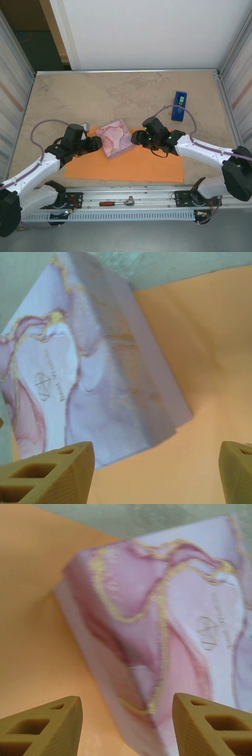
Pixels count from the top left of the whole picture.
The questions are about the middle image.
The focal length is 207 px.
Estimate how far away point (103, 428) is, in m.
0.130
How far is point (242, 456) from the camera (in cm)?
7.6
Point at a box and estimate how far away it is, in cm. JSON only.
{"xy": [78, 367], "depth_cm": 14.1}
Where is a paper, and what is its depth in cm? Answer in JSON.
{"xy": [251, 346], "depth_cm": 14.6}
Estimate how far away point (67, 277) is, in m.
0.142
